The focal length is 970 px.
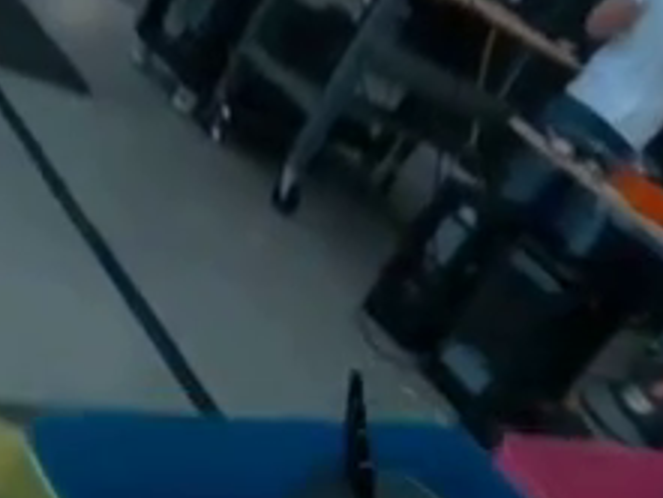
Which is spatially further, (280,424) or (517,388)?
(517,388)

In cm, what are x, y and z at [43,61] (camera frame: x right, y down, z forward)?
(-106.0, -68.0, 360.6)

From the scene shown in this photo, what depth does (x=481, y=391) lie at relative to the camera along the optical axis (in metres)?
2.913

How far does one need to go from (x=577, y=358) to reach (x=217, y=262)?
114.7 cm

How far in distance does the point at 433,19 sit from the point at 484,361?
5.200ft

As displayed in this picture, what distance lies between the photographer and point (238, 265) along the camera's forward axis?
118.10 inches

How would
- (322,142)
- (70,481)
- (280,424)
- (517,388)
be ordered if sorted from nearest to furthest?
(70,481)
(280,424)
(517,388)
(322,142)

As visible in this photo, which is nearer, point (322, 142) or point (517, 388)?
point (517, 388)

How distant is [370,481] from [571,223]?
132.13 inches

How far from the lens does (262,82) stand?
13.311ft

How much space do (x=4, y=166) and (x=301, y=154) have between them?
1.315m

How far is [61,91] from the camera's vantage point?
3.456 meters

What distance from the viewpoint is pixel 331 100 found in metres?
3.735

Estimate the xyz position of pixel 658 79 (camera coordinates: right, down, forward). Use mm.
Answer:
(1060, -542, 3283)

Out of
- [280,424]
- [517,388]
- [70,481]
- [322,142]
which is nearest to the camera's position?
[70,481]

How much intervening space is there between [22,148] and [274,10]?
4.719 feet

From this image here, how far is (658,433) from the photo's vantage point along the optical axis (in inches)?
88.19

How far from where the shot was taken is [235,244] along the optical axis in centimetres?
313.0

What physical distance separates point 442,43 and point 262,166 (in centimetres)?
86.4

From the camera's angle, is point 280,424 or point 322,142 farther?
point 322,142

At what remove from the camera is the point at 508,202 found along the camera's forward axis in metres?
3.343

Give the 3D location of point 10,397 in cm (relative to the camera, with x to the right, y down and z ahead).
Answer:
(-61.5, 28.5, 181.5)

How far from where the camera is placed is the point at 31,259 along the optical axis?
7.639 ft
